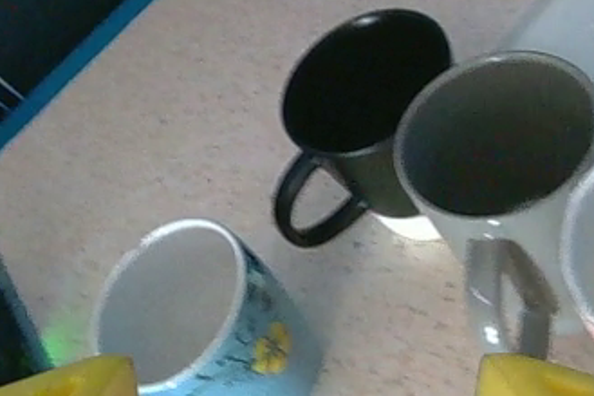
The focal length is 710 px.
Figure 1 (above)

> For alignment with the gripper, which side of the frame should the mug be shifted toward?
Right
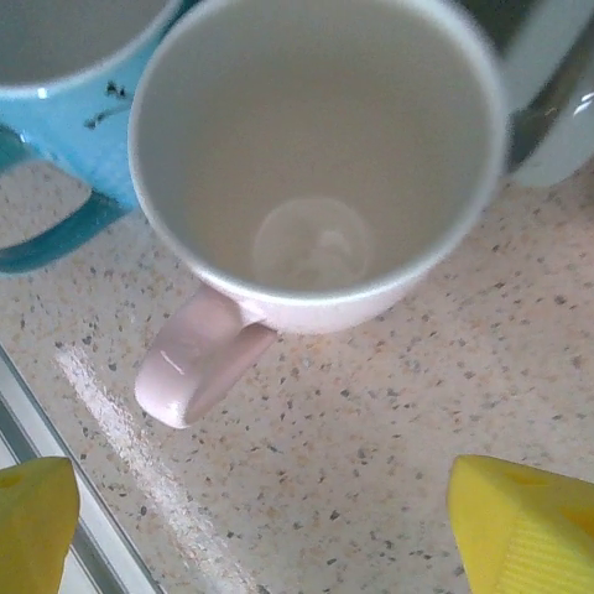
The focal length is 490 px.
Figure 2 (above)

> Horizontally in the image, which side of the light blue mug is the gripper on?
Right
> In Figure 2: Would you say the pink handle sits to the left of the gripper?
Yes
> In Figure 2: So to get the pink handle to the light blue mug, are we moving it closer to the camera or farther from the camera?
Farther
